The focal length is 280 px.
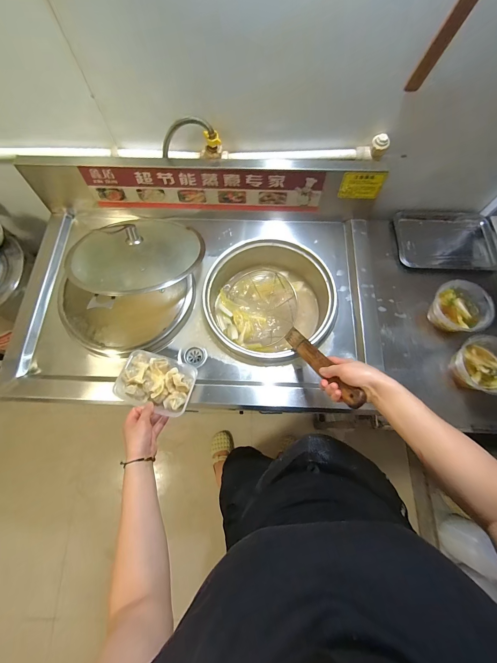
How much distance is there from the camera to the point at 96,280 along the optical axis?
0.606 m

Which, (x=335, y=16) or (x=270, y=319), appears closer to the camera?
(x=335, y=16)

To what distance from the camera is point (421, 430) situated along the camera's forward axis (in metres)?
0.389

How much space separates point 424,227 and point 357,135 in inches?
14.92

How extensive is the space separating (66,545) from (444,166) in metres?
2.023

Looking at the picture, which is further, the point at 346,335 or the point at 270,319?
the point at 270,319

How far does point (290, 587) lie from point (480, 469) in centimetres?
27.9

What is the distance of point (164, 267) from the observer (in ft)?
2.066

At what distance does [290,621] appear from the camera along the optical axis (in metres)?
0.199

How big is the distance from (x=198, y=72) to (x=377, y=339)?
697mm

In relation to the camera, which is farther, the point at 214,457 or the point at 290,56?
the point at 214,457

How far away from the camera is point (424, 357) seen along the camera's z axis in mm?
734

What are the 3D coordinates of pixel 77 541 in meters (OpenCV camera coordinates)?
(-0.696, 0.853, 1.129)

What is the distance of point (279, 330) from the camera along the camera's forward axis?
0.774 m

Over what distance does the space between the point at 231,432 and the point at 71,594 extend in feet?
2.807

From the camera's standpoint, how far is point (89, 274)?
614 millimetres

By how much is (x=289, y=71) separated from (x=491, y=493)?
80.1cm

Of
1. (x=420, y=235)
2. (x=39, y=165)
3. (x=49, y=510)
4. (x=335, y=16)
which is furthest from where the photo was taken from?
(x=49, y=510)

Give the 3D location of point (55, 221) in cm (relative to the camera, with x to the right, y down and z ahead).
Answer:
(-54.7, -31.0, 78.7)

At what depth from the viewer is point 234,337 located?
748 mm

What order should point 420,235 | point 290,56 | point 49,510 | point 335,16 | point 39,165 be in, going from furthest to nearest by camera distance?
point 49,510
point 420,235
point 39,165
point 290,56
point 335,16

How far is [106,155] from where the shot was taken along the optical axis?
0.676 meters

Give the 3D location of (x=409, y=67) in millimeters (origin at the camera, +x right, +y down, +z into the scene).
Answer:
(302, -495, 521)
